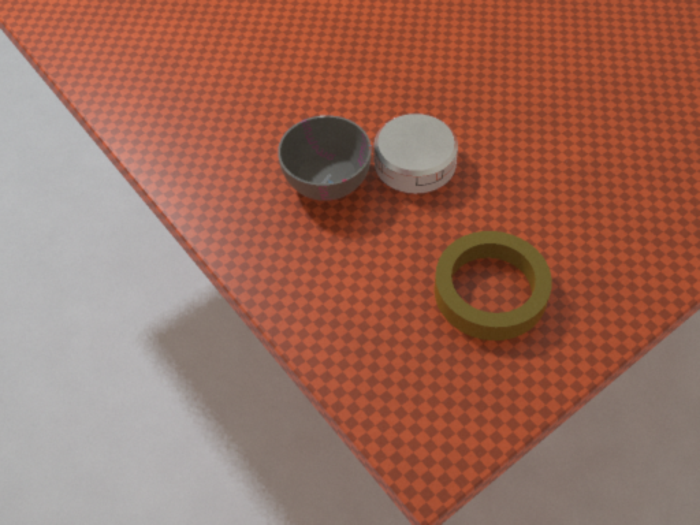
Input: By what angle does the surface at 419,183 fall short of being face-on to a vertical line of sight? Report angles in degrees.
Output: 90 deg
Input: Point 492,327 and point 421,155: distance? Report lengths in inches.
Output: 8 inches
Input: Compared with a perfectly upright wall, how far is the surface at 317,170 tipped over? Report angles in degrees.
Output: 90 deg
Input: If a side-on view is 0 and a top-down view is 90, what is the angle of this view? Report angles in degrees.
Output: 55 deg
